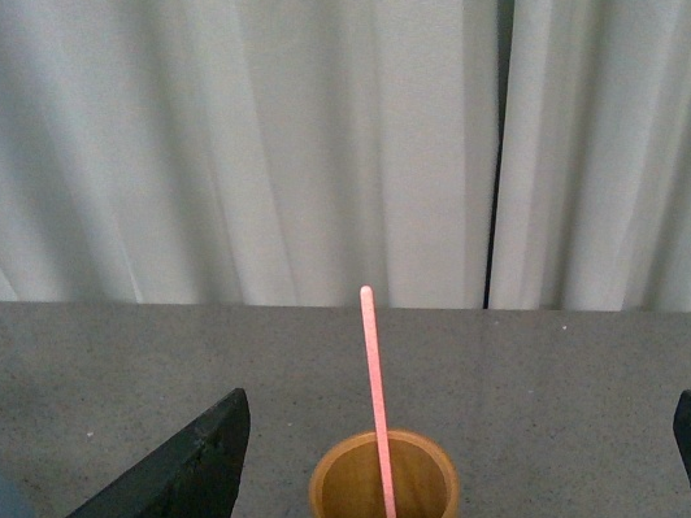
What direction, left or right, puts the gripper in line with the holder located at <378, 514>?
Confirmed: left.
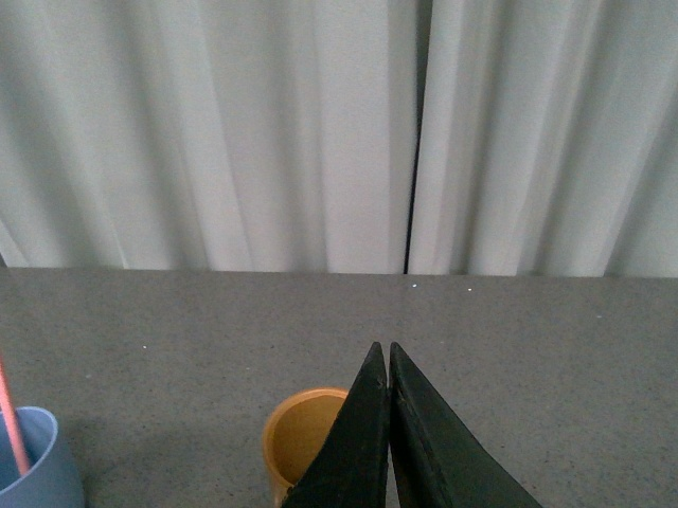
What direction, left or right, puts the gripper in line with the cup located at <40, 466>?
Confirmed: left.
